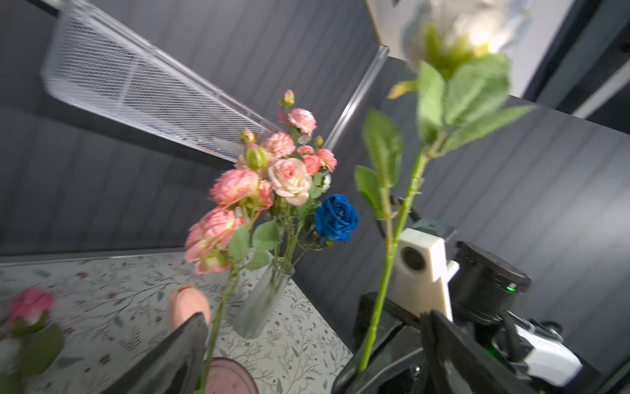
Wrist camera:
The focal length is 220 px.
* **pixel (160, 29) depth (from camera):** 16.5 inches
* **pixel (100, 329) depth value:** 16.4 inches
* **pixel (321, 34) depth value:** 26.2 inches
